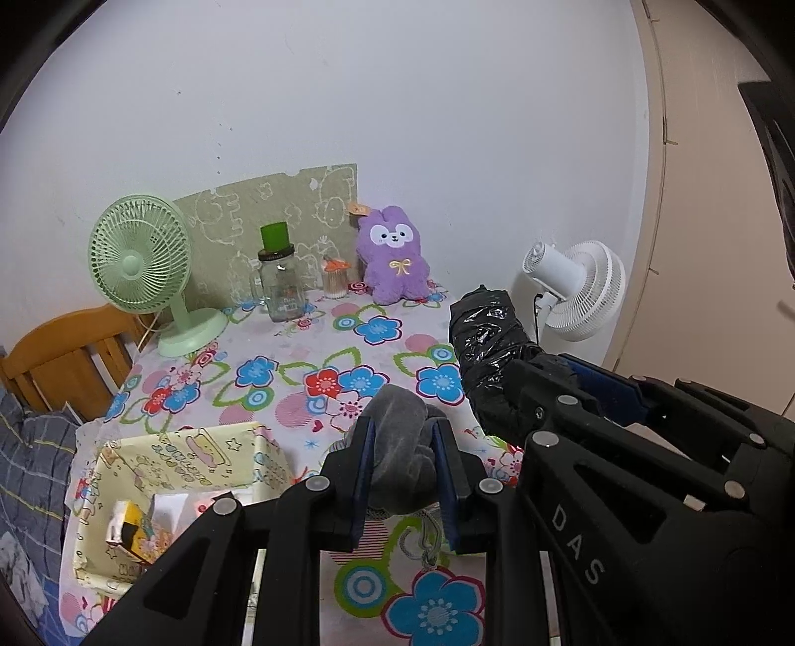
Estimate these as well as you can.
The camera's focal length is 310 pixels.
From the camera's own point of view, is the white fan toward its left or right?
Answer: right
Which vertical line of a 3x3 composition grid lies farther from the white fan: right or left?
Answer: left
